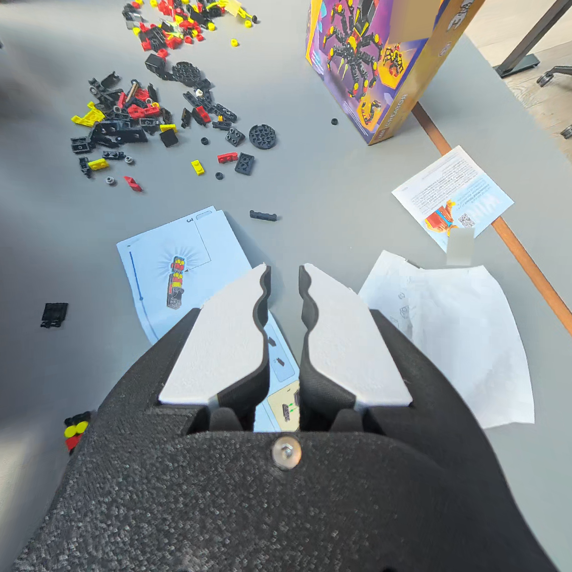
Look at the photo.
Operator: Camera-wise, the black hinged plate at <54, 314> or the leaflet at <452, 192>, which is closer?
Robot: The black hinged plate
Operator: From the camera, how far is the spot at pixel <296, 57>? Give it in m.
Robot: 0.324 m
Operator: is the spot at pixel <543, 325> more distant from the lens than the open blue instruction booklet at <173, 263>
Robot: Yes
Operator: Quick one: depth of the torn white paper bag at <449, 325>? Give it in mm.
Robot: 204 mm
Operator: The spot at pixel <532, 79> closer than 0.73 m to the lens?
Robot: No
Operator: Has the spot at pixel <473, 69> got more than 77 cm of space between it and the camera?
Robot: No
